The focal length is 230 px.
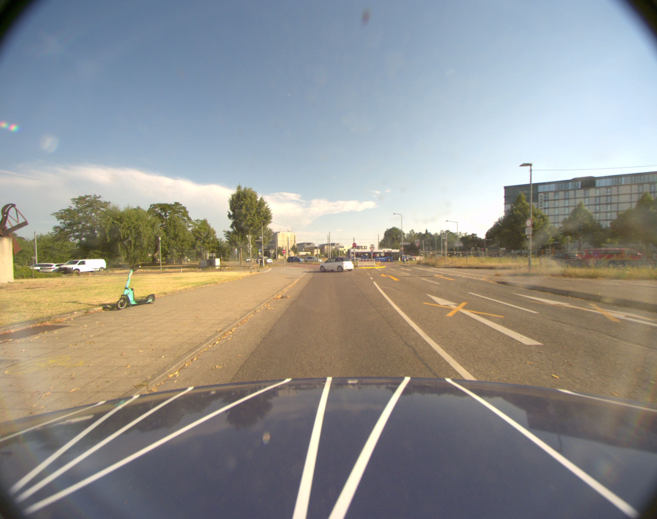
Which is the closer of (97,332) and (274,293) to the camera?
(97,332)

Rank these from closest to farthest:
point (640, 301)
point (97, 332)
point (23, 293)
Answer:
point (97, 332), point (640, 301), point (23, 293)

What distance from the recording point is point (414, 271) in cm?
2235

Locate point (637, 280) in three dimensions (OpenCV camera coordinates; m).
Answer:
(16.14, 0.95, 12.11)

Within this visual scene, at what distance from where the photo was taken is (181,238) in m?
41.7

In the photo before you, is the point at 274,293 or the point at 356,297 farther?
the point at 274,293

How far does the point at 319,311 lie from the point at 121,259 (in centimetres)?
5005

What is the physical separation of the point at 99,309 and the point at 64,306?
1.39 metres

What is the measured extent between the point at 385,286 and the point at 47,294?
47.1ft

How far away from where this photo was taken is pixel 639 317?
5.56 meters

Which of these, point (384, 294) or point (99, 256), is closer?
point (384, 294)

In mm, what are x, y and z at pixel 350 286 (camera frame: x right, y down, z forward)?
(1074, 1324, 12220)

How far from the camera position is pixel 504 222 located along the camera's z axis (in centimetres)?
5189

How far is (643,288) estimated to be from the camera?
9.25 m

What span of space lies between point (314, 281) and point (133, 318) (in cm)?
1029

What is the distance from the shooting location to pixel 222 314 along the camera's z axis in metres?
6.75

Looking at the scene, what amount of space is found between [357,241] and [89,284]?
86.8ft

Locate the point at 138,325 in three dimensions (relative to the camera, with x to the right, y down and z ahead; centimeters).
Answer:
(-455, 152, 550)

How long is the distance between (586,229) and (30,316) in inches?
2863

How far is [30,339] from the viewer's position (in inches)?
179

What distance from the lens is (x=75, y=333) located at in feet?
16.3

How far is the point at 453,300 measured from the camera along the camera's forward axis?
26.1ft

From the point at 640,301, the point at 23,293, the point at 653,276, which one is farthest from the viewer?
the point at 653,276
